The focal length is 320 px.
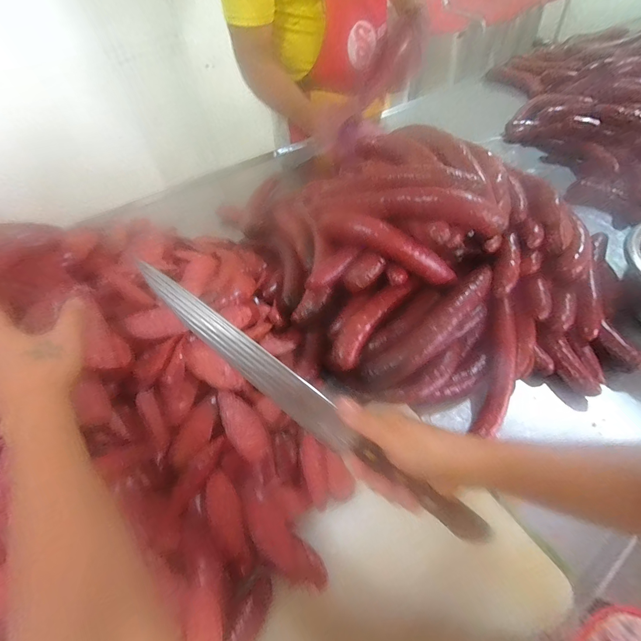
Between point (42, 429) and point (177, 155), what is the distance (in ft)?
7.479

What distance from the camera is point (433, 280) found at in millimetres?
471

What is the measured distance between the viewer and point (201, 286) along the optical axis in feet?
1.585

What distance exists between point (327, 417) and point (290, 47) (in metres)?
1.034

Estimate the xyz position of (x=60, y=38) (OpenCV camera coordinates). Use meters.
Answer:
(-1.288, -1.398, 1.610)

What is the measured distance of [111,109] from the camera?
187.9cm

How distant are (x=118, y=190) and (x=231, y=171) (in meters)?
1.357

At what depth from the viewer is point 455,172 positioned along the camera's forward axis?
1.407 ft

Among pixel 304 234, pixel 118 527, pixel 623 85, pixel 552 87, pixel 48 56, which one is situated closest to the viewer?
pixel 118 527

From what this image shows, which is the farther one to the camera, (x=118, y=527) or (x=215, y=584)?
(x=215, y=584)

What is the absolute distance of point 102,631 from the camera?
0.615ft

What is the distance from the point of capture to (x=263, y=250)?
0.696 metres

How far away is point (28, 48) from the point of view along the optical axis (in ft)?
5.372

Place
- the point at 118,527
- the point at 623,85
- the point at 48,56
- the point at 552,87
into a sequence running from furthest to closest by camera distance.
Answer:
the point at 48,56, the point at 552,87, the point at 623,85, the point at 118,527

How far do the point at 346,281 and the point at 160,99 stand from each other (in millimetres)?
2087

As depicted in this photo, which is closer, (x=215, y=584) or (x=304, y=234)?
(x=215, y=584)

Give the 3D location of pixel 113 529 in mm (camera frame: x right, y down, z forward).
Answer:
(-147, 148, 230)

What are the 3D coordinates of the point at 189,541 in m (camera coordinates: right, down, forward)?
(-0.139, 0.235, 0.345)

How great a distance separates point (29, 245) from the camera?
39.4 cm

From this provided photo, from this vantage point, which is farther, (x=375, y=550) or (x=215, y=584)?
(x=375, y=550)

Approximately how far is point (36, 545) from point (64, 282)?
296mm

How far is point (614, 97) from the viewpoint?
3.134 feet

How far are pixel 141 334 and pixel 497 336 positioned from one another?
19.63 inches
